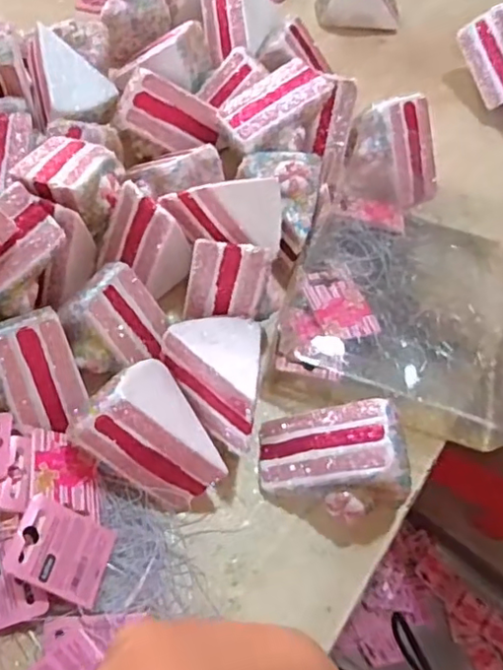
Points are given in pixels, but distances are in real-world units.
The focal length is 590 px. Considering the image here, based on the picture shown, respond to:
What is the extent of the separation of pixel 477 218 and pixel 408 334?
0.514ft

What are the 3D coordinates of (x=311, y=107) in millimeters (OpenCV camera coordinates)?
(43, -181, 482)

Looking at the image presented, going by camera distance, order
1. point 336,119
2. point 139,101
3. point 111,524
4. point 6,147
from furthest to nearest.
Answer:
1. point 336,119
2. point 139,101
3. point 6,147
4. point 111,524

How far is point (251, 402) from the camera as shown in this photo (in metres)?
0.330

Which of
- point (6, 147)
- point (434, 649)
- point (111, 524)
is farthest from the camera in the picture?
point (434, 649)

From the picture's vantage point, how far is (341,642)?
0.995 meters

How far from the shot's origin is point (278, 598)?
1.164ft

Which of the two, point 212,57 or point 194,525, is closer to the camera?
point 194,525

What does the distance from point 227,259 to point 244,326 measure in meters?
0.045

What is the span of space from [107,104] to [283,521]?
1.157 ft

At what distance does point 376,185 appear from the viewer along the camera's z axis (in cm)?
53.4

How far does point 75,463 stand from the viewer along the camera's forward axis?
35.1 centimetres

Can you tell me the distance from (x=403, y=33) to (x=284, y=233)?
0.365 metres

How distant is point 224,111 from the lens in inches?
19.00

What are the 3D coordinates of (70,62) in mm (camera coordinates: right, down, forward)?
(-149, -222, 462)

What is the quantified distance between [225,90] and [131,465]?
1.115 ft

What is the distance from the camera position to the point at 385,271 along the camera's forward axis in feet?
1.566

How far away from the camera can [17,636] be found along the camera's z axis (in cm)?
31.3

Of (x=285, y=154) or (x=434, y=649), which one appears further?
(x=434, y=649)

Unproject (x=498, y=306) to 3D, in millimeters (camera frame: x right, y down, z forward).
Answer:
(186, -21, 494)

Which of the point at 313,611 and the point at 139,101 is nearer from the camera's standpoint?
the point at 313,611

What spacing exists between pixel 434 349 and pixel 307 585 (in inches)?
7.90

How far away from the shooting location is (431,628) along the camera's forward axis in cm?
105.1
